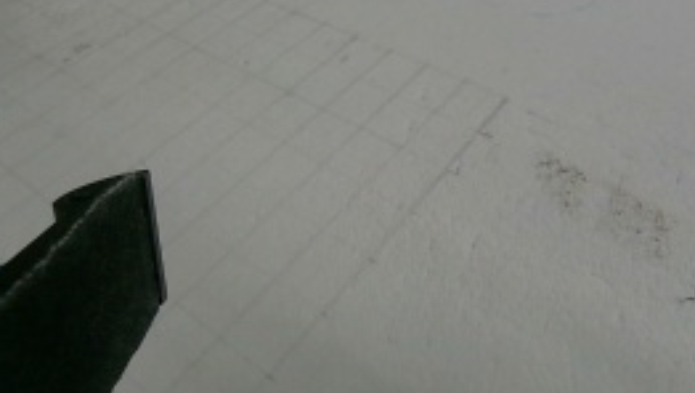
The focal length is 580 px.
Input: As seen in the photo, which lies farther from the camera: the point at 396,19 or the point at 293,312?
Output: The point at 396,19
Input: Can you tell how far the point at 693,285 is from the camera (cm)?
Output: 17.3 cm
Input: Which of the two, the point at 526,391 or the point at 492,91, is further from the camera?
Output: The point at 492,91
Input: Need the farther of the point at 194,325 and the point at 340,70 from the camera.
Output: The point at 340,70
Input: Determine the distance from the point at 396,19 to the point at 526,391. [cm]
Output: 18.3 cm
